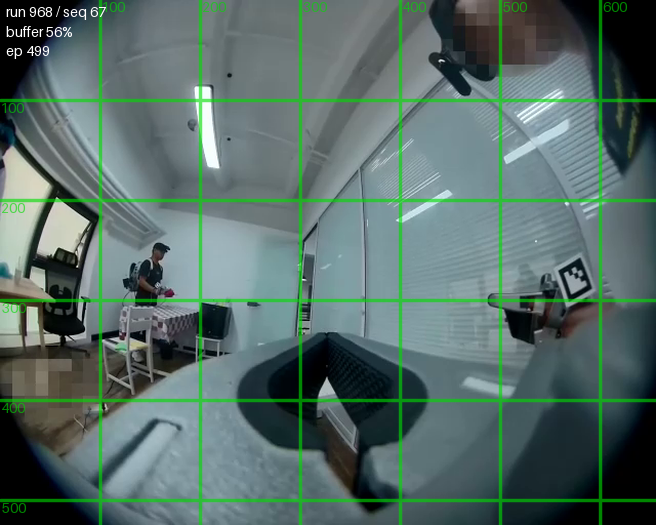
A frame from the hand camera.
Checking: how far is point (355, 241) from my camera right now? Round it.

~128 centimeters

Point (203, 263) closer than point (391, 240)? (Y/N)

N

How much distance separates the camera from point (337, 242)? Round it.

~159 centimeters

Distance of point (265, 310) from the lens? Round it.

~257 centimeters

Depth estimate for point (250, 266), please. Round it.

~265 centimeters

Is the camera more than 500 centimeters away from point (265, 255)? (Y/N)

N

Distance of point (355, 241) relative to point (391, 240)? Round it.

~40 centimeters

